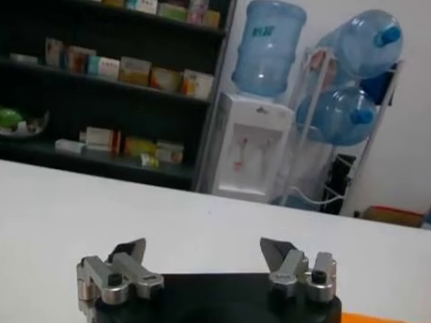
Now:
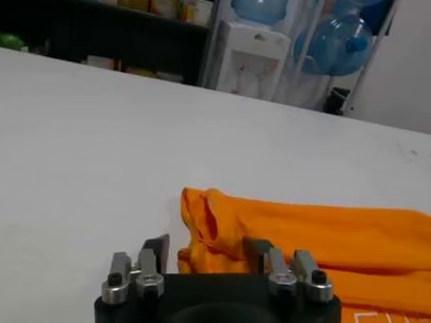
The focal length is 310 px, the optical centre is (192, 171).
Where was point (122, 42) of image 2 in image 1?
[122, 114]
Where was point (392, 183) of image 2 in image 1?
out of view
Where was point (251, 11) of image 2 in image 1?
[252, 85]
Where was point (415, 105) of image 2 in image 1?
[423, 168]
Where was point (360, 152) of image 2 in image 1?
[415, 302]
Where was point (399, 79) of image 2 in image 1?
[403, 143]
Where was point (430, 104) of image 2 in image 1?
out of view
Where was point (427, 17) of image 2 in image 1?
[425, 85]
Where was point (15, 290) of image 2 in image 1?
out of view
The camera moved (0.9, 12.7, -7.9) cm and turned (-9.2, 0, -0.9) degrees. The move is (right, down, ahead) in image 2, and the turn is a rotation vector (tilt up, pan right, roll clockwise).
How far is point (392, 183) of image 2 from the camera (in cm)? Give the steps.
In image 1: out of view, so can't triangulate
Estimated depth ≈ 38.9 cm
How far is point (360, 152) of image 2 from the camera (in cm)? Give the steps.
In image 1: (415, 302)
Lens distortion: small
With the camera's turn undone = (415, 302) rotated by (9.2, 0, 0.9) degrees = (402, 250)
Shift in y = 250 - 152 = 98 px
Pixels from centre = 250 - 171 = 79 px
Depth = (focal length × move down - pixels from centre × move ahead) / shift = (310 × 12.7 - 79 × (-7.9)) / 98 = (3937 - (-624.1)) / 98 = 4561.1 / 98 = 46.5 cm
